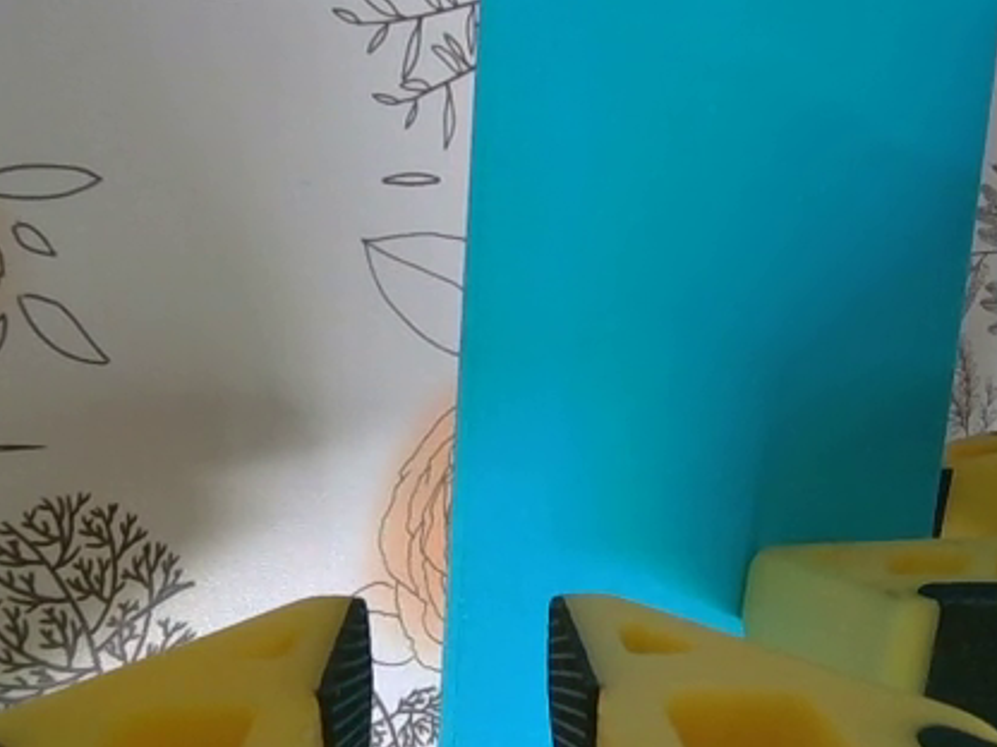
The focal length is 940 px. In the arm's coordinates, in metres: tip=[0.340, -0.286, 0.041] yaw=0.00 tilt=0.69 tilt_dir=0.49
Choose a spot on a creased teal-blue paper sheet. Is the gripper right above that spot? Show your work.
Creased teal-blue paper sheet: at (734, 89)
Spot straight below the gripper: (337, 552)
Gap right in the picture ~ 0.063 m
Gap up in the picture ~ 0.057 m
Picture right, in the arm's axes = (cos(yaw), sin(yaw)) = (cos(0.00), sin(0.00)) = (1.000, 0.000)
Picture up, in the arm's axes = (-sin(yaw), cos(yaw)) = (0.000, 1.000)
Move = gap right * picture right + gap up * picture up = 0.063 * (1.000, 0.000) + 0.057 * (0.000, 1.000) = (0.063, 0.057) m
Target = tip + move = (0.340, -0.286) + (0.063, 0.057) = (0.403, -0.229) m
Distance to move = sqrt(0.063**2 + 0.057**2) = 0.085 m
Lined up (within 0.02 m)? 0.085 >= 0.02, so no
